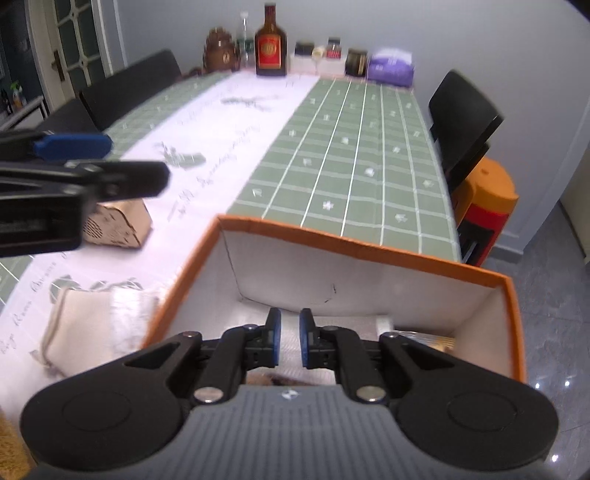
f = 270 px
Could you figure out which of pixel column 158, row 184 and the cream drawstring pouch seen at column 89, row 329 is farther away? the cream drawstring pouch seen at column 89, row 329
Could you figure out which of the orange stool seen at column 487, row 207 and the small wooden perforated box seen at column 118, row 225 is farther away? the orange stool
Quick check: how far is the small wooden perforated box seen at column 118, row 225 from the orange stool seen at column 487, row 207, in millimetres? around 938 millimetres
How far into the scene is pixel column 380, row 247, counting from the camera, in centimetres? around 16.7 centimetres
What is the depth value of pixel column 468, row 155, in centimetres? around 41.5 centimetres
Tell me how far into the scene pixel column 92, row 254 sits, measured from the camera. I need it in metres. around 0.307 metres
